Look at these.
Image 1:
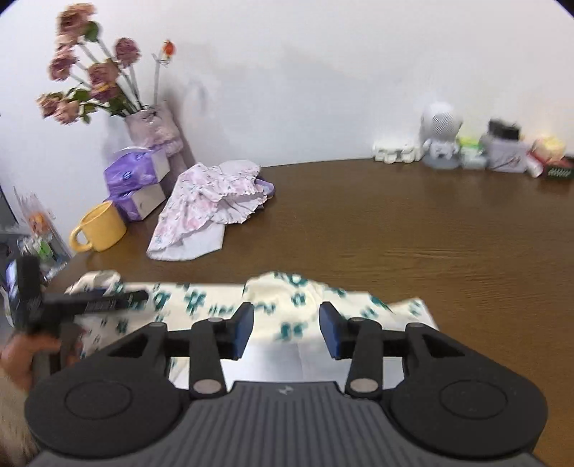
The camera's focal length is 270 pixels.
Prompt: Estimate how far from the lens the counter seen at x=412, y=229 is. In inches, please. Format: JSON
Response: {"result_in": 13.2}

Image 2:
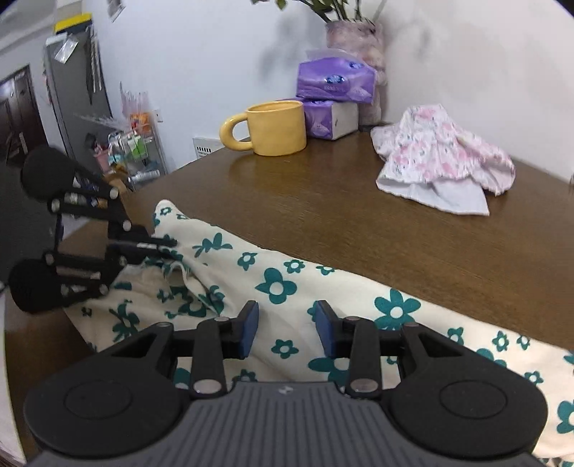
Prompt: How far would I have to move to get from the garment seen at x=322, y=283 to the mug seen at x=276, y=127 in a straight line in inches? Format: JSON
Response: {"result_in": 11.9}

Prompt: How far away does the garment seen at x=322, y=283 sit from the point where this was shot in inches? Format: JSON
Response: {"result_in": 6.8}

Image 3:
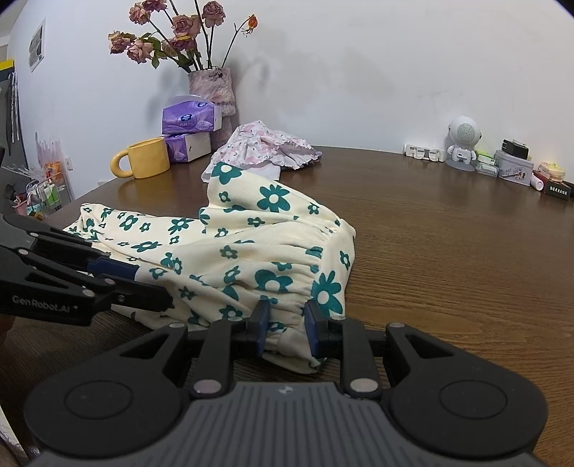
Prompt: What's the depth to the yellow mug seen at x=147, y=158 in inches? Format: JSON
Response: {"result_in": 20.6}

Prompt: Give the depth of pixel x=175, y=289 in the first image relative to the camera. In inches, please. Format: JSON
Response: {"result_in": 12.9}

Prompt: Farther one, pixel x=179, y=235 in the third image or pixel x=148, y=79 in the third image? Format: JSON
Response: {"result": "pixel x=148, y=79 in the third image"}

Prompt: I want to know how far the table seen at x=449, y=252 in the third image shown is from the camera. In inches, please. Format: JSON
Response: {"result_in": 9.7}

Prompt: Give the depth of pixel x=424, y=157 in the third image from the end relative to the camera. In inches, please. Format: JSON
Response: {"result_in": 19.6}

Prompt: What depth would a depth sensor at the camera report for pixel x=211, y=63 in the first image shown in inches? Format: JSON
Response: {"result_in": 20.8}

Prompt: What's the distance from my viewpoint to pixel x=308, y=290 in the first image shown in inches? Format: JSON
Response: {"result_in": 10.5}

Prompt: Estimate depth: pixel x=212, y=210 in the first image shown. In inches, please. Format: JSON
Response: {"result_in": 16.8}

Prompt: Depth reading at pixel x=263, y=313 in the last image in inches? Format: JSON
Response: {"result_in": 4.9}

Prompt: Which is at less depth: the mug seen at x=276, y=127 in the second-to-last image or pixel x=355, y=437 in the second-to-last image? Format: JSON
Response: {"result": "pixel x=355, y=437 in the second-to-last image"}

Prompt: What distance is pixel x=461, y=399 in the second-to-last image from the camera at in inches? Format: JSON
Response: {"result_in": 1.7}

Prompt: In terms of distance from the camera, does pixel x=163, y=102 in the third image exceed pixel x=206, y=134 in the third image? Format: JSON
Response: {"result": true}

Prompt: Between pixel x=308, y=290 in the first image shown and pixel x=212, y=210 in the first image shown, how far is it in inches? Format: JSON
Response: {"result_in": 9.4}

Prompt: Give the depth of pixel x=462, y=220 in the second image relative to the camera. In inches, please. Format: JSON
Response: {"result_in": 9.5}

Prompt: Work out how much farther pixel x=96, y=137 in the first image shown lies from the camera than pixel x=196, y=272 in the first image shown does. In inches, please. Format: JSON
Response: {"result_in": 15.6}

